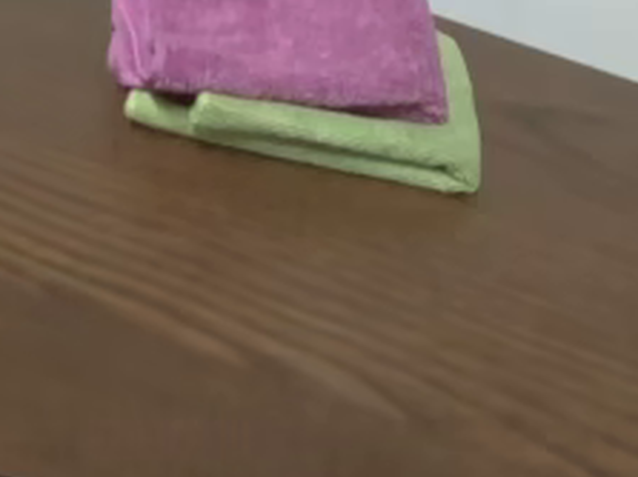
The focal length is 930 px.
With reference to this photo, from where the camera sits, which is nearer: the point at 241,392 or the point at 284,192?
the point at 241,392

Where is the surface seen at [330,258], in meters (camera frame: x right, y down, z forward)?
(0.006, 0.008, 0.395)

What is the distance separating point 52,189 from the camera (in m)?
0.40

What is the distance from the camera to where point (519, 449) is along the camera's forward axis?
326mm

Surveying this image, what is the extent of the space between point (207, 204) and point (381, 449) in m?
0.14

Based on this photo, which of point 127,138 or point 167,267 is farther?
point 127,138

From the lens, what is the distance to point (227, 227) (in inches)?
15.74

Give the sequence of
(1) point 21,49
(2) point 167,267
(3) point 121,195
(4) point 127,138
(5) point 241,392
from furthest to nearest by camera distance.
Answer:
(1) point 21,49 → (4) point 127,138 → (3) point 121,195 → (2) point 167,267 → (5) point 241,392

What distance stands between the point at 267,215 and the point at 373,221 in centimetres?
4.8

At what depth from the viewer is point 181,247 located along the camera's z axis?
0.39 meters

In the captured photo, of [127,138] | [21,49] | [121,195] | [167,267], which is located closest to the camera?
[167,267]

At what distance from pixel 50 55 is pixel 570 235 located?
0.27 metres

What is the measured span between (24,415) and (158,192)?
0.13 meters

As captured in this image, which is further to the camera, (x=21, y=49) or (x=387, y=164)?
(x=21, y=49)

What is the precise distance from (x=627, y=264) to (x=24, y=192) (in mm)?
267

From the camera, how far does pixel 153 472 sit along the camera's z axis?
299 millimetres

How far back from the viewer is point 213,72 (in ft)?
1.39

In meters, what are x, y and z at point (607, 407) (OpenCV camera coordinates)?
(0.112, 0.066, 0.350)

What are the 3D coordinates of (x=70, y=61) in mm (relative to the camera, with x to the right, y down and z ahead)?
(-122, -89, 484)

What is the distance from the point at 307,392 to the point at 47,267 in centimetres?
11.0

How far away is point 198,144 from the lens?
445mm

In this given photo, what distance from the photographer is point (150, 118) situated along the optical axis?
1.432 ft

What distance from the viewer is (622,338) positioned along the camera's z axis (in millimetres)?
382
